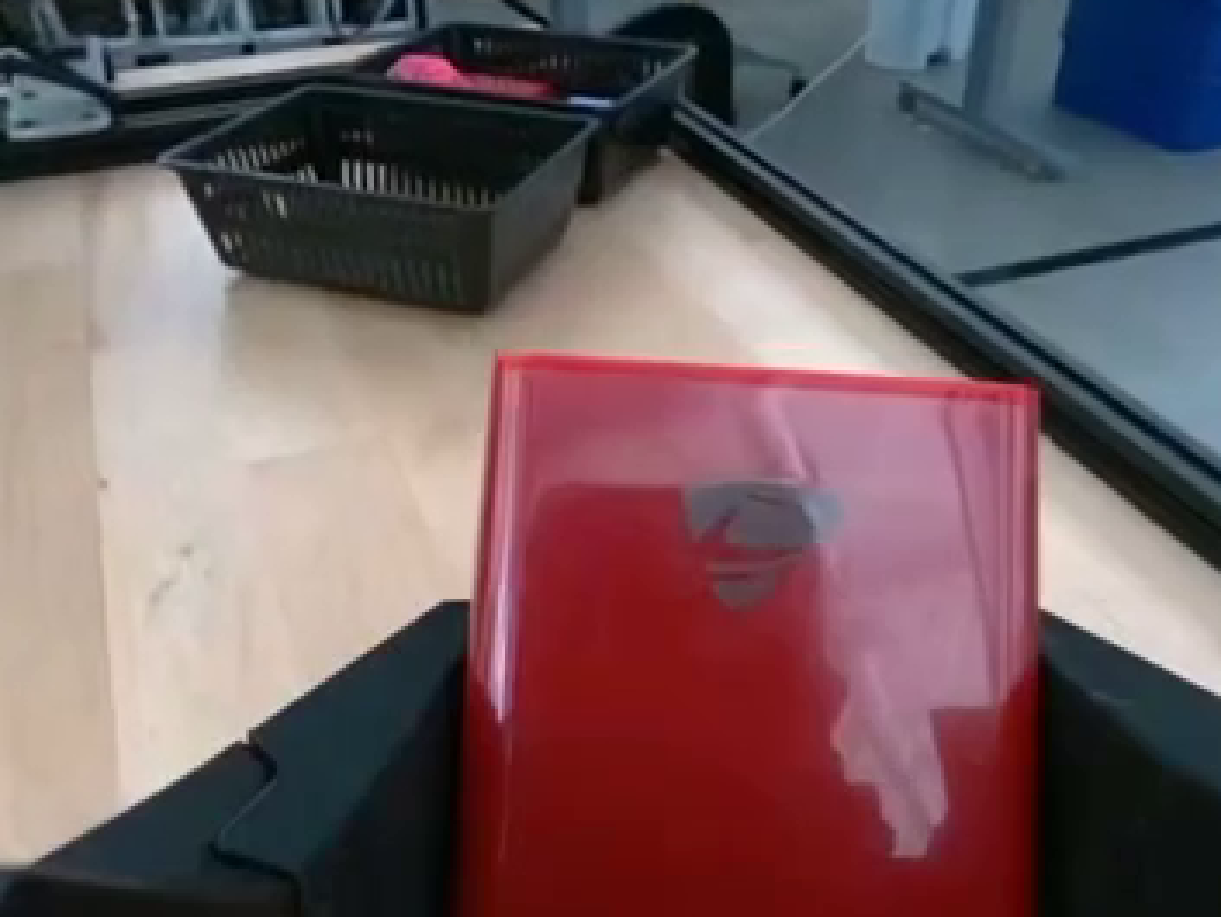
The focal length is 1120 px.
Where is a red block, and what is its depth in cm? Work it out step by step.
Location: (752, 707)
Opposite edges: (468, 712), (1035, 712)
Size in the image = 1035 - 468 = 567 px
Actual size ~ 4.3 cm
Depth = focal length * actual size / size in the image = 1120 * 4.3 / 567 = 8.5 cm
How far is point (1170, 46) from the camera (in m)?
2.88
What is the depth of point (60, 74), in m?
0.59
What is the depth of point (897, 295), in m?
0.45
